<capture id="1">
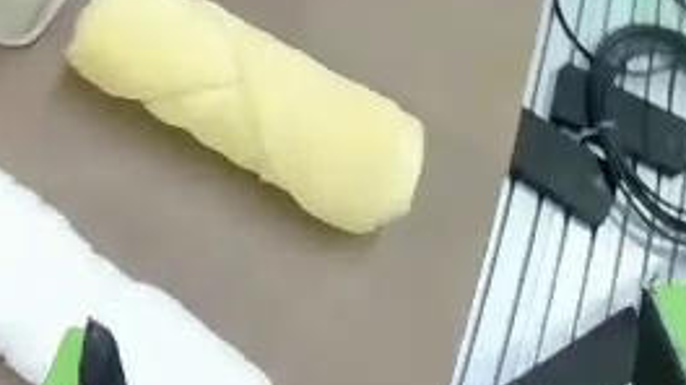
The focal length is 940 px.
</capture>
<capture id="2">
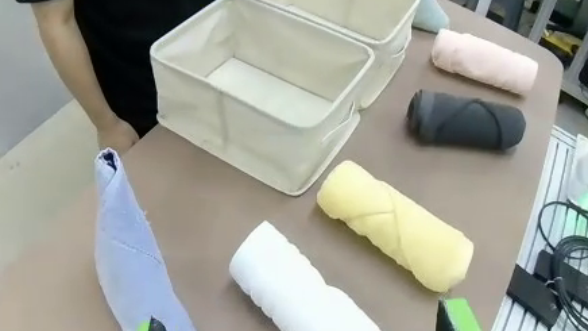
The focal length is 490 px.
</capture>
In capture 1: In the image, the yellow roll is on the left.
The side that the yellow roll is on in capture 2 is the right.
